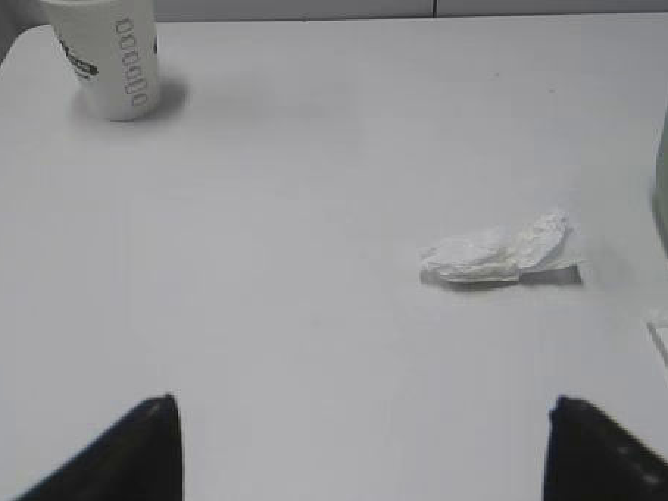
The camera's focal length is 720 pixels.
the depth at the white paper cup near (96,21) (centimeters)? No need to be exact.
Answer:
51
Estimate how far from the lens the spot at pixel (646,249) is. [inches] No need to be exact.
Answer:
19
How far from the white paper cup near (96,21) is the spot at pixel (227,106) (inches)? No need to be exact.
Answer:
5
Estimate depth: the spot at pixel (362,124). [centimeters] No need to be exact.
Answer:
58
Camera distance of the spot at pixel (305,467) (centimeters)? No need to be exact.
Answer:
38
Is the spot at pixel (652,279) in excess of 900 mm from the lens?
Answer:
no
